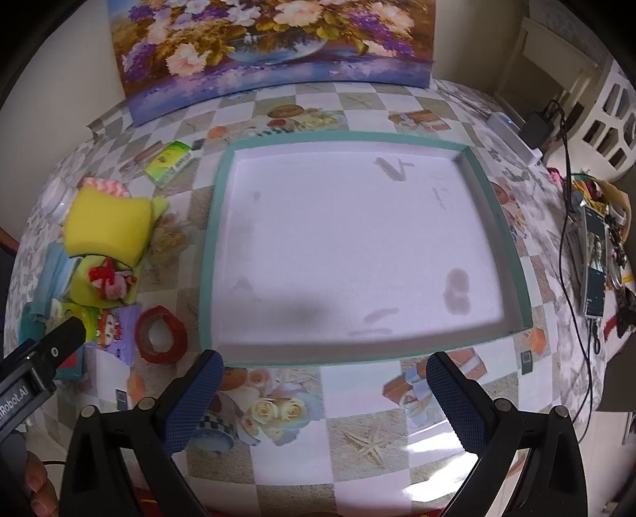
Prompt: What's the z-distance of point (279,469) from the camera? [centimeters] A rough figure will do.
Response: Roughly 16 cm.

Prompt: Camera distance of point (140,220)? [centimeters] A rough figure will do.
Response: It's roughly 19 cm from the lens.

Prompt: Estimate the camera's range to point (313,408). [centimeters] A rough figure will do.
Response: About 18 cm from the camera.

Prompt: How much distance separates the camera from point (163,265)? [centimeters] A rough figure will do.
Response: Its depth is about 22 cm.

